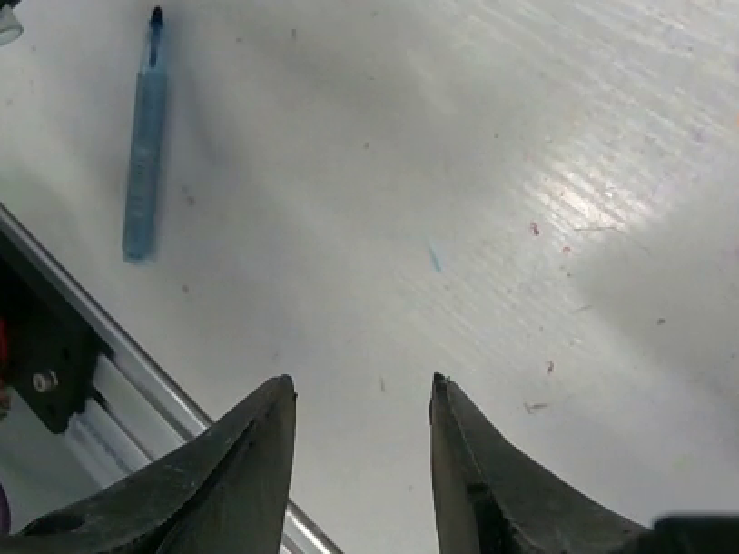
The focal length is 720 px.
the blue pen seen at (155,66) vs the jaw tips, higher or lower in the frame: Higher.
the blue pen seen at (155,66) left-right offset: 8.9 cm left.
